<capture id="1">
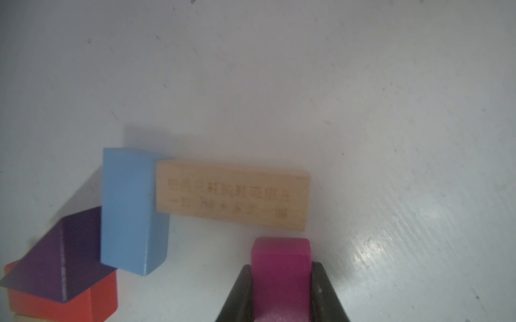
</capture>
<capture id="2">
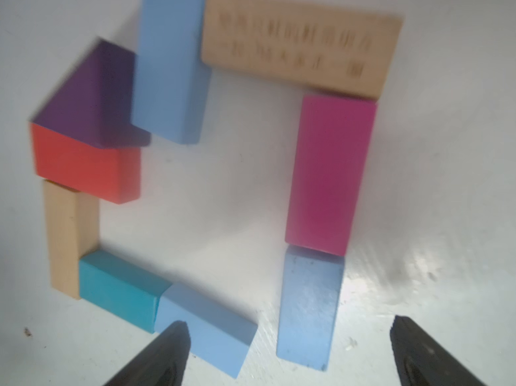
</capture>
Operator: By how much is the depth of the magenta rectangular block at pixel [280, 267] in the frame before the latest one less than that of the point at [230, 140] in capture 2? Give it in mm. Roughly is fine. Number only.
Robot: 31
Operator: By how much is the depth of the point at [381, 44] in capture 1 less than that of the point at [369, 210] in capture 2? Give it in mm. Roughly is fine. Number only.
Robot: 24
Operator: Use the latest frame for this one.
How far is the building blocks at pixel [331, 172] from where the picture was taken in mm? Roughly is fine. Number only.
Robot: 82
